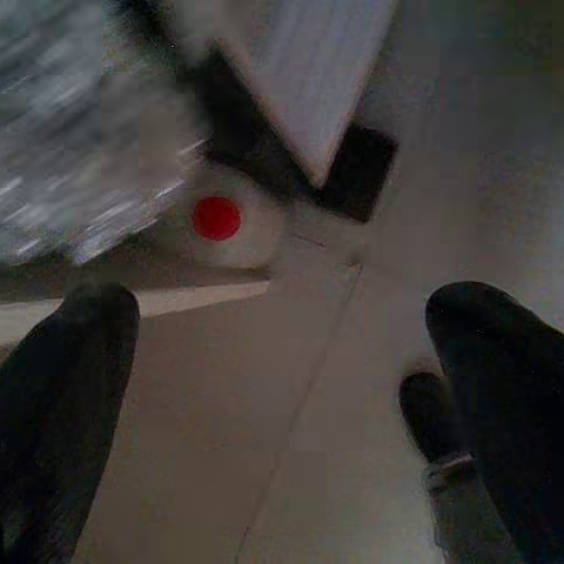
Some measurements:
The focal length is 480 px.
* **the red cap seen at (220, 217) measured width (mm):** 51
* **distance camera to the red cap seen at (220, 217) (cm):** 50.4
